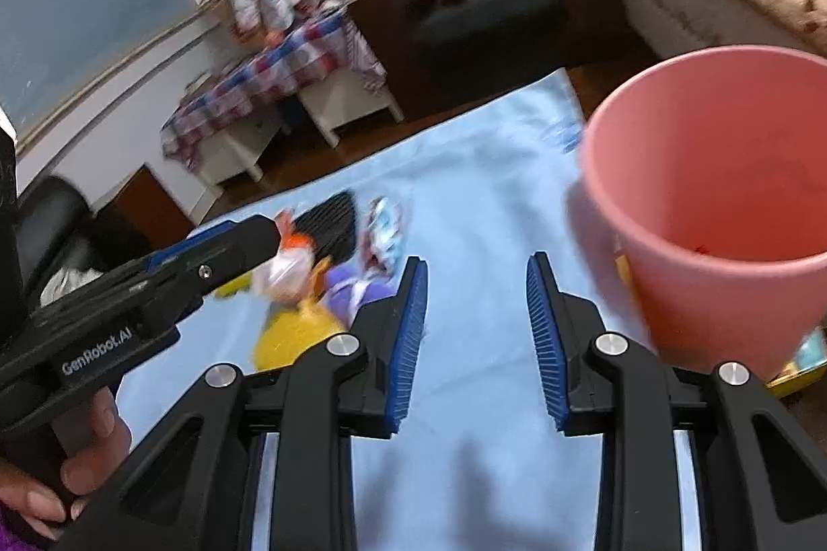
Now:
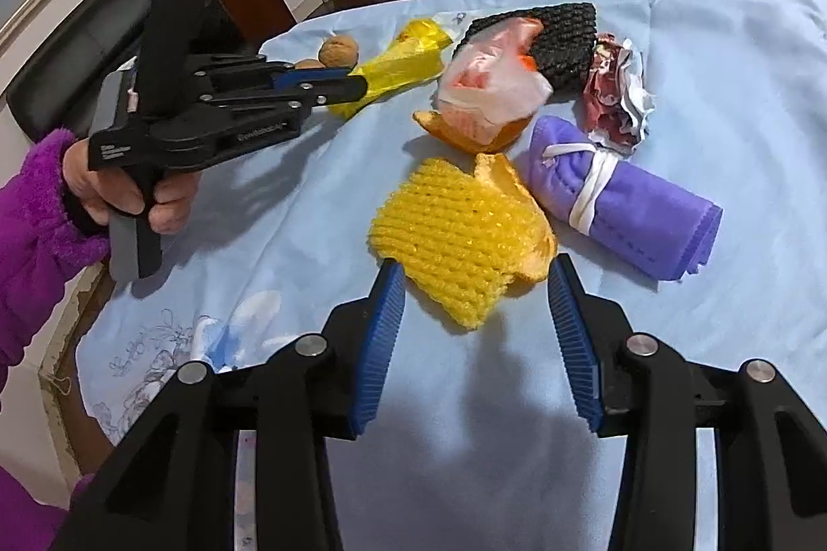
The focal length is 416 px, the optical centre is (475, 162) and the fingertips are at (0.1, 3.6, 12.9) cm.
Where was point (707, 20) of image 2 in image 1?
[447, 161]
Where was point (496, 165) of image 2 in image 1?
[310, 305]
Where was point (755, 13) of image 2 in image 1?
[480, 142]
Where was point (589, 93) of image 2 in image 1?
[363, 245]
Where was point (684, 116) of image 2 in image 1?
[426, 240]
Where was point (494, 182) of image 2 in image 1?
[310, 315]
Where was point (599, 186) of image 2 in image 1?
[357, 301]
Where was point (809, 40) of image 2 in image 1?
[519, 145]
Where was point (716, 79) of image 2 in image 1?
[450, 205]
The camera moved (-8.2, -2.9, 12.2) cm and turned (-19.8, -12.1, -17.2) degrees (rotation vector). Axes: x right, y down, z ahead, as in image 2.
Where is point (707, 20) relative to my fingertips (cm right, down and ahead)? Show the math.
Match in image 1: (447, 161)
Lens distortion: too large to triangulate
Estimated depth: about 23.3 cm
Right of the camera: about 15.4 cm
Down from the camera: about -9.4 cm
From the fingertips = (right, down, depth) - fingertips = (15.4, -9.4, 23.3) - (0.1, 3.6, 12.9) = (15.3, -13.0, 10.4) cm
Would closing now pinch that exact spot? no
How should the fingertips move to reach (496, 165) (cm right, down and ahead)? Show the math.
Match in image 1: (310, 305)
Lens distortion: too large to triangulate
Estimated depth: about 19.6 cm
Right of the camera = (x - centre x) * depth / focal length = (496 - 475) * 19.6 / 416 = 1.0 cm
Down from the camera = (y - centre y) * depth / focal length = (165 - 162) * 19.6 / 416 = 0.1 cm
From the fingertips = (right, down, depth) - fingertips = (1.0, 0.1, 19.6) - (0.1, 3.6, 12.9) = (0.9, -3.5, 6.7) cm
Would closing now pinch that exact spot? no
